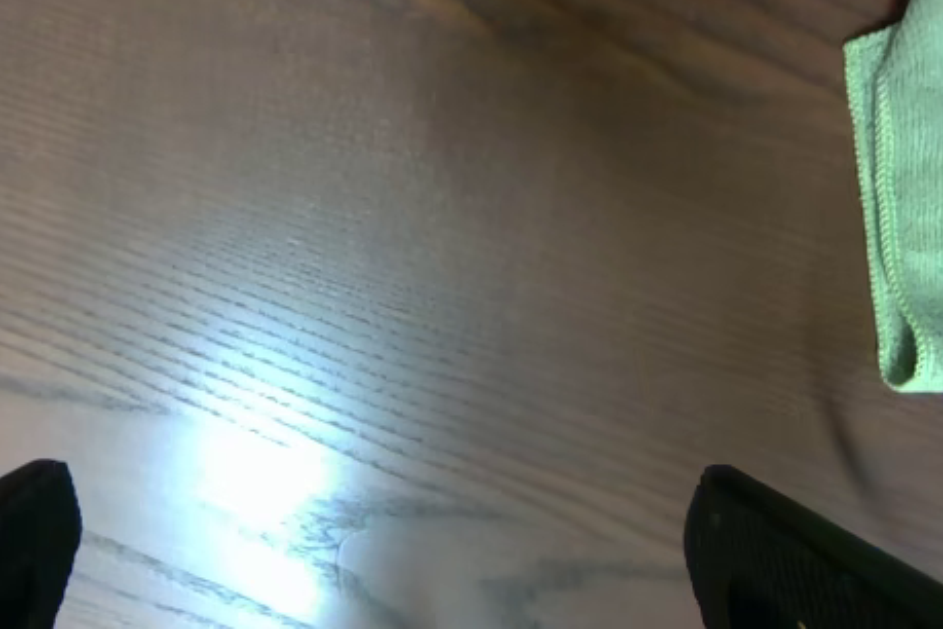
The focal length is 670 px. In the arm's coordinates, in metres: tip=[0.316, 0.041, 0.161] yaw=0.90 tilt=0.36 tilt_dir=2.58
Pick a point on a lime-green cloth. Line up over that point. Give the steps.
Lime-green cloth: pixel (933, 70)
Going straight down, the gripper lands at: (388, 302)
Error right in the image ≈ 0.193 m
Error up in the image ≈ 0.088 m
Image right, in the arm's axes = (cos(yaw), sin(yaw)) = (cos(0.90), sin(0.90)) = (0.622, 0.783)
Image up, in the arm's axes = (-sin(yaw), cos(yaw)) = (-0.783, 0.622)
Move = error right × image right + error up × image up = 0.193 × (0.622, 0.783) + 0.088 × (-0.783, 0.622) = (0.051, 0.206) m
New position = tip + move = (0.316, 0.041) + (0.051, 0.206) = (0.367, 0.247) m
Length of the move = √(0.051² + 0.206²) = 0.212 m
Lined up before the move (within 0.02 m)? 0.212 ≥ 0.02, so no
